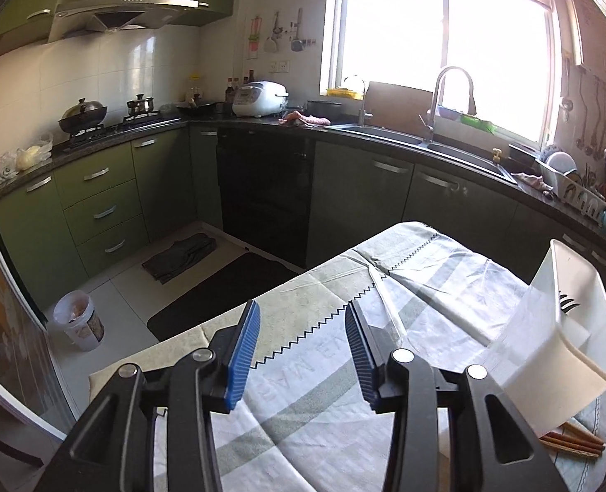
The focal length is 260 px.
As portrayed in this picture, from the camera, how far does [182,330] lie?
1.031m

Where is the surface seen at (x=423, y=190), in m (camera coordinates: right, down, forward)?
(0.418, -0.193, 0.800)

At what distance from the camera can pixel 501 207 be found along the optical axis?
0.655 m

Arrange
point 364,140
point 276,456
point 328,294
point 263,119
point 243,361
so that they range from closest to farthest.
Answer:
point 243,361
point 276,456
point 328,294
point 364,140
point 263,119

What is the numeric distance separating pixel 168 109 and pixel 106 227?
1.008 m

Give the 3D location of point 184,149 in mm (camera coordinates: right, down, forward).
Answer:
(-715, -583, 1340)

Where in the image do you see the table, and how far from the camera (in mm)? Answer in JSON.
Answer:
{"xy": [324, 305], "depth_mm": 286}

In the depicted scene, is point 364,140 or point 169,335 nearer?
point 364,140

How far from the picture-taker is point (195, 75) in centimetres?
158.0

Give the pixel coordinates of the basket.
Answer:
[561,346]

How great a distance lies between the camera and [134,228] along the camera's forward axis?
1259 millimetres

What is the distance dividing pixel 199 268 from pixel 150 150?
739mm

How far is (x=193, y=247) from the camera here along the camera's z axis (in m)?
1.510

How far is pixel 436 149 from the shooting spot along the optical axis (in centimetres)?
102.4

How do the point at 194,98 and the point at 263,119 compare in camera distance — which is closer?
the point at 263,119

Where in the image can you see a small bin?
(77, 319)

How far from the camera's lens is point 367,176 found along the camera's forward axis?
899mm

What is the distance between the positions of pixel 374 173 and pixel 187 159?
3.716 ft

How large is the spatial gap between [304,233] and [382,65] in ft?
3.642

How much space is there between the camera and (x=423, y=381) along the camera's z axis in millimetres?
63
